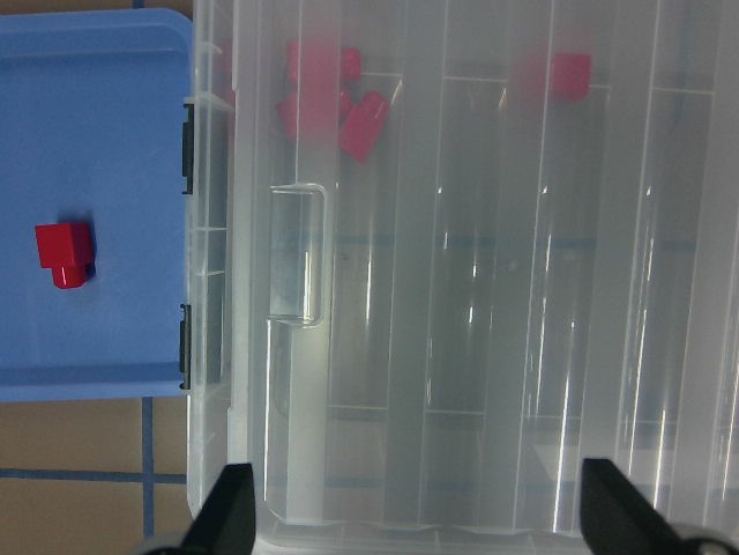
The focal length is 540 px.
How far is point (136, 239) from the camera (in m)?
0.491
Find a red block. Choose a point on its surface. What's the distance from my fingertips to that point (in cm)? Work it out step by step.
Where the fingertips would meet: at (414, 471), depth ≈ 16.0 cm
Red block: at (65, 243), depth ≈ 46.2 cm
Forward = object depth − fingertip depth = 46.2 − 16.0 = 30.2 cm
Right of the fingertips ≈ -27.8 cm
Down from the fingertips ≈ -8.9 cm
Distance = √(forward² + right² + down²) = √(30.2² + (-27.8)² + (-8.9)²) = 42.0 cm
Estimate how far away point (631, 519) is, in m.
0.115
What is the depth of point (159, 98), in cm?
47.5
